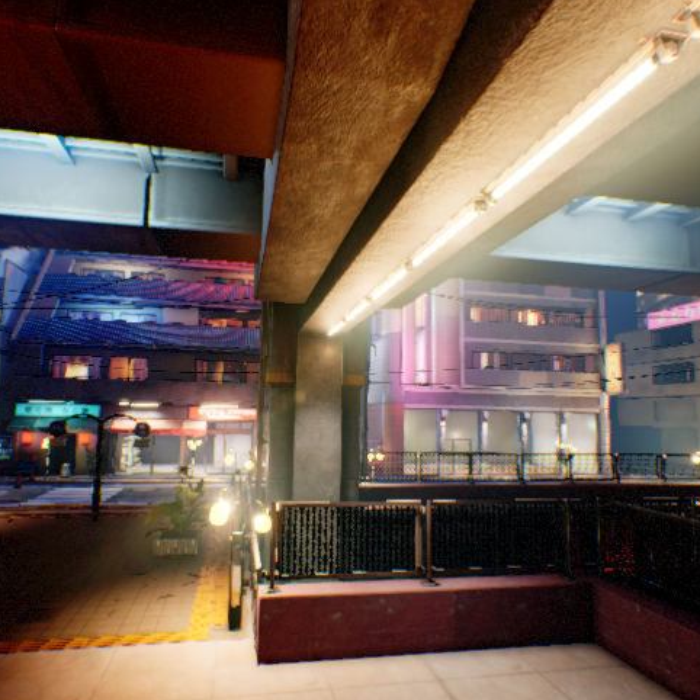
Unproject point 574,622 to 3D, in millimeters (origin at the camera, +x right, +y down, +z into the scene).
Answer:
(3606, 4427, 7631)

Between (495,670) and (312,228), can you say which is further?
(312,228)

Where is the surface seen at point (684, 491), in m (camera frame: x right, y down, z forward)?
(14.63, 6.28, 21.29)

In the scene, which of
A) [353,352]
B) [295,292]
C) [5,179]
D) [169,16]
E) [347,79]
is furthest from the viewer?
[353,352]

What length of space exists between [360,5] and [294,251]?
5593 mm

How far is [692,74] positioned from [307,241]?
6.10 metres

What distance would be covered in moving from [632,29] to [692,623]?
273 inches

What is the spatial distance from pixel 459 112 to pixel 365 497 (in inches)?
617

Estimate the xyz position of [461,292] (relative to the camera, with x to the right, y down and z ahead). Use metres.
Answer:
(7.19, -3.72, 31.37)

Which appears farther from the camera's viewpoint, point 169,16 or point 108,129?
point 108,129

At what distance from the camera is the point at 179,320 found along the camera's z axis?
29.2 metres

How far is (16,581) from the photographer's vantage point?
897 centimetres

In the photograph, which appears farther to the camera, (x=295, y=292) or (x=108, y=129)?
(x=295, y=292)

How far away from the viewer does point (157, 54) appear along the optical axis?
533 cm

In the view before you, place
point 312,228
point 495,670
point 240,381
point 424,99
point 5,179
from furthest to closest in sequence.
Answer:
point 240,381 > point 5,179 > point 312,228 > point 495,670 > point 424,99

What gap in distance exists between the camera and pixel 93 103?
242 inches

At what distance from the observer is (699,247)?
45.0 feet

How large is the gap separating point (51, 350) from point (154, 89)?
81.4 ft

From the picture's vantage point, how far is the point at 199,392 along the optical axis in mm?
25995

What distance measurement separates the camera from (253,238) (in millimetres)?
10945

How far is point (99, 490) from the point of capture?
47.1ft

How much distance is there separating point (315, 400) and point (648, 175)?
10.2m

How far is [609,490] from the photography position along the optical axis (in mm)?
20415
